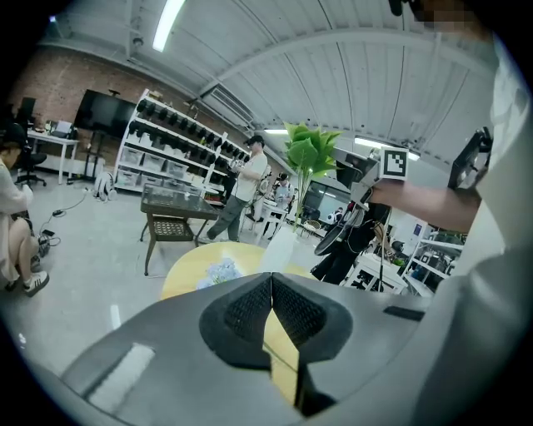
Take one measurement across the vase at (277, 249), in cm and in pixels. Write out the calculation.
Actual size ≈ 6.6 cm
Edge pixels: (267, 246), (290, 255)
Size in pixels = sqrt((290 - 267)^2 + (255 - 246)^2) = 25 px
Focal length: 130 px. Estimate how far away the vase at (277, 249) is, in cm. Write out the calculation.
Depth = focal length * actual size / size in pixels = 130 * 6.6 / 25 = 34.3 cm
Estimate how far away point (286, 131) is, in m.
2.664
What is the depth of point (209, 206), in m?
1.194
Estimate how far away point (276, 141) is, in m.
4.272
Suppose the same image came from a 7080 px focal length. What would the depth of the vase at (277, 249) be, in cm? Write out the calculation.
Depth = focal length * actual size / size in pixels = 7080 * 6.6 / 25 = 1869.1 cm
